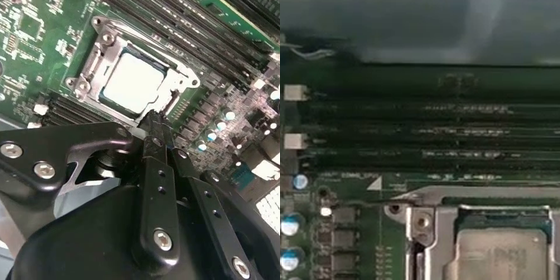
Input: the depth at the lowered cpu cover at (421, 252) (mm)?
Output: 220 mm.
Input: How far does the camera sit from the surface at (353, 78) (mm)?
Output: 223 mm.
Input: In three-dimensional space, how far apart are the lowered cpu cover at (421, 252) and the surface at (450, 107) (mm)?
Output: 64 mm.
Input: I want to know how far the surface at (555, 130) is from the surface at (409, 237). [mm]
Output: 79 mm.
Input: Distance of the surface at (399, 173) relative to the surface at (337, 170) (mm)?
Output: 27 mm.
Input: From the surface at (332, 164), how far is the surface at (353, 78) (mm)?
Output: 39 mm.
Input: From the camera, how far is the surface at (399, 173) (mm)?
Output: 222 mm.
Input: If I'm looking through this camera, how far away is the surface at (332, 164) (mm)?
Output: 224 mm.
